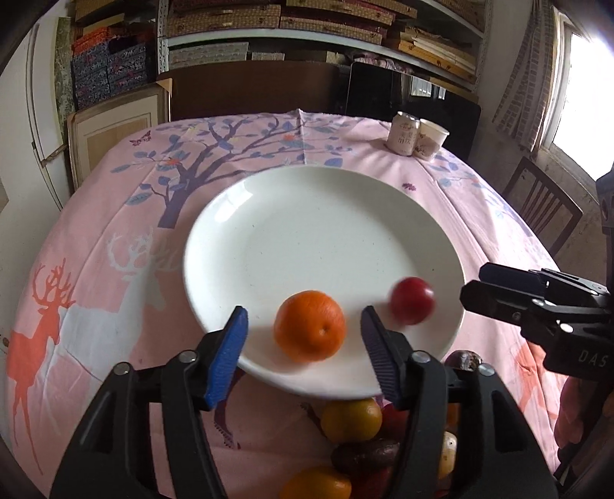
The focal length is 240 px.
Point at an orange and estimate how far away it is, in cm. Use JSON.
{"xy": [310, 321], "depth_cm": 13.4}
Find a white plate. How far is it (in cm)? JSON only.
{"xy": [282, 233], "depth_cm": 24.1}
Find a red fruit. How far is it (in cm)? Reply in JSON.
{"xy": [393, 420], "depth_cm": 11.5}
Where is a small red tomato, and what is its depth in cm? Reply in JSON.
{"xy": [412, 298], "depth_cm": 16.5}
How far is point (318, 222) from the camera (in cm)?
25.8
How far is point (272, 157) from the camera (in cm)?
37.7
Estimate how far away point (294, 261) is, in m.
0.219
